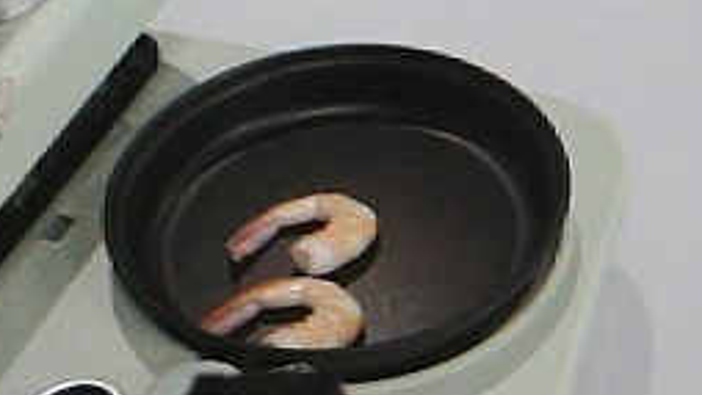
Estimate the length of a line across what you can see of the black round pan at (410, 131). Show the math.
True size ≈ 16.3 cm
Opposite edges: (111, 181), (558, 235)
Size in pixels = √((558 - 111)² + (235 - 181)²) = 450 px
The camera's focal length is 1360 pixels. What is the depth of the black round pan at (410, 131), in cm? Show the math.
Depth = focal length · true size / size in pixels = 1360 · 16.3 / 450 = 49.3 cm
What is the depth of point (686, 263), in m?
0.56
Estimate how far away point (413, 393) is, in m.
0.43
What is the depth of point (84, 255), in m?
0.48
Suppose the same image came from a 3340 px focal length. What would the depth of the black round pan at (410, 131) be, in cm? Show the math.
Depth = focal length · true size / size in pixels = 3340 · 16.3 / 450 = 121.0 cm
